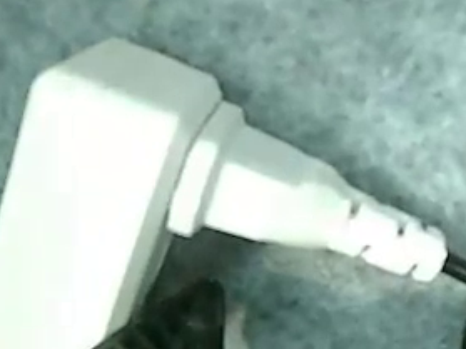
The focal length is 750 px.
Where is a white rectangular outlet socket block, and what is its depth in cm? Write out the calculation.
Position in the image: (112, 122)
Opposite edges: (4, 195), (164, 253)
Size in the image = sqrt((164 - 4)**2 + (253 - 195)**2) = 170 px
Real size ~ 2.3 cm
Depth = focal length * real size / size in the image = 750 * 2.3 / 170 = 10.1 cm
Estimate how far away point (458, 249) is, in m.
0.120
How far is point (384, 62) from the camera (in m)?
0.114
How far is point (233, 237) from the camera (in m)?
0.128
